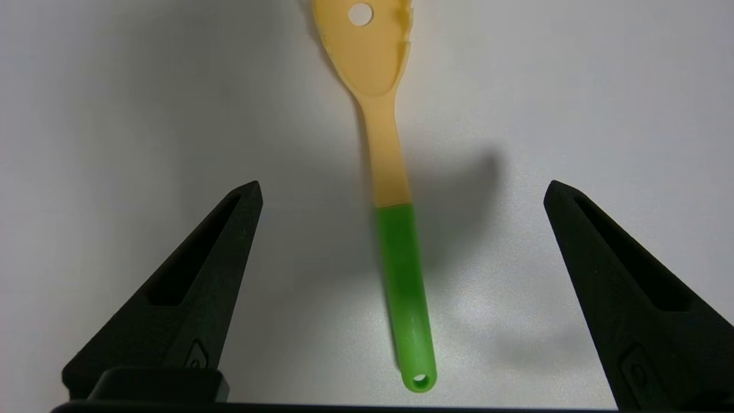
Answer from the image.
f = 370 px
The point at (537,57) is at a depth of 6.0 in.
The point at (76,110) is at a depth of 5.7 in.
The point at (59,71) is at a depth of 5.7 in.
